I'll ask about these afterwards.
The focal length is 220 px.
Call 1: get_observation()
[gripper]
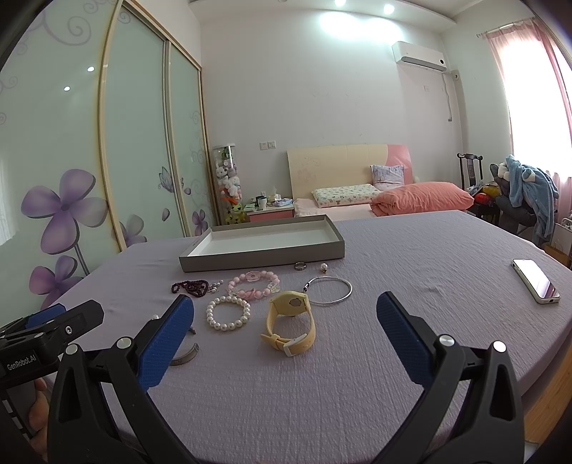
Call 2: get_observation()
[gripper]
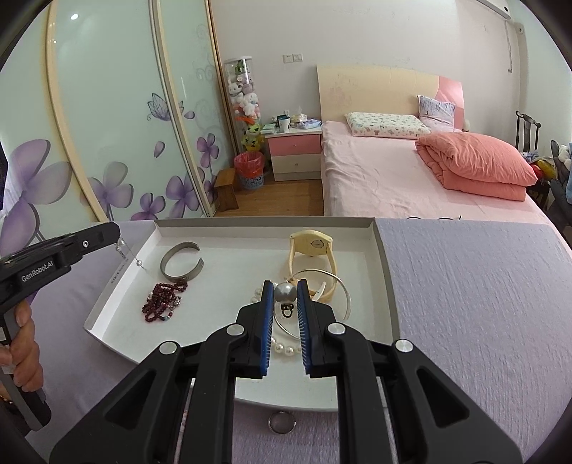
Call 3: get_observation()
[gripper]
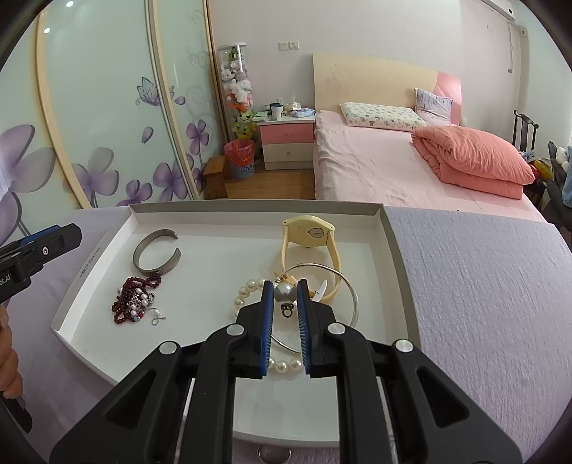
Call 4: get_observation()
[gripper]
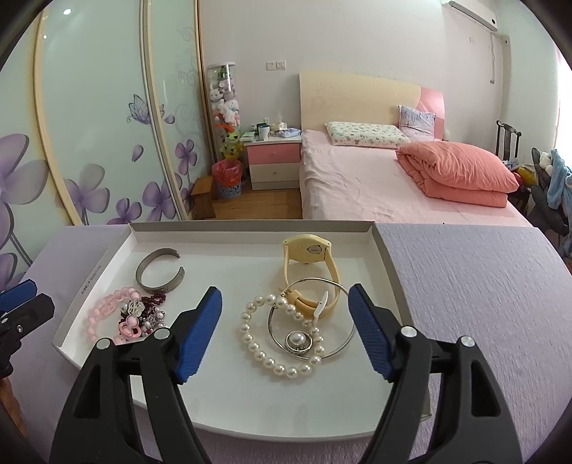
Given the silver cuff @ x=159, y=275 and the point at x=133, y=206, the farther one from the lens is the point at x=133, y=206.
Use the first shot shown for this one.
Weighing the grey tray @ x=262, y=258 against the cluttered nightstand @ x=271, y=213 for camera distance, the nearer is the grey tray.
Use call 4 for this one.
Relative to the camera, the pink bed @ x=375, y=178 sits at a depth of 1.09 m.
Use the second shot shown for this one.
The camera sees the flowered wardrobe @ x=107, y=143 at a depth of 0.70 m.
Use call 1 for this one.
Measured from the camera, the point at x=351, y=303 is 0.28 m away.
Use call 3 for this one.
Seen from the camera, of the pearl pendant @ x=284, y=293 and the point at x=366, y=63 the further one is the point at x=366, y=63.
